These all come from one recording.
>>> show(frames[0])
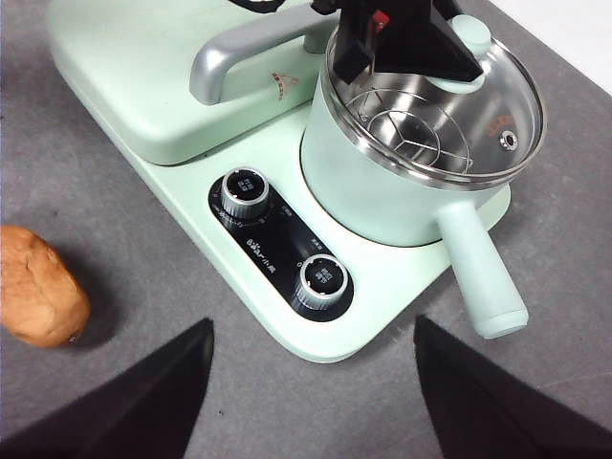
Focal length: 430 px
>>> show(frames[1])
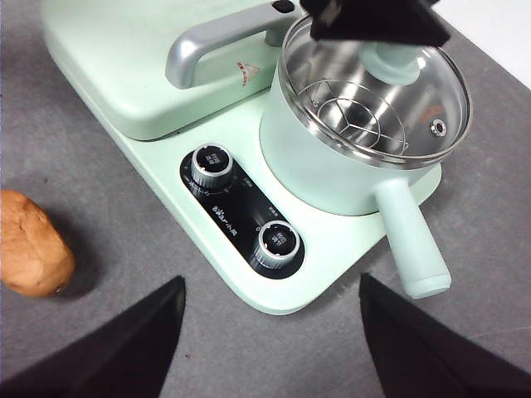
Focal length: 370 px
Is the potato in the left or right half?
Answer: left
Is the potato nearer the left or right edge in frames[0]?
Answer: left
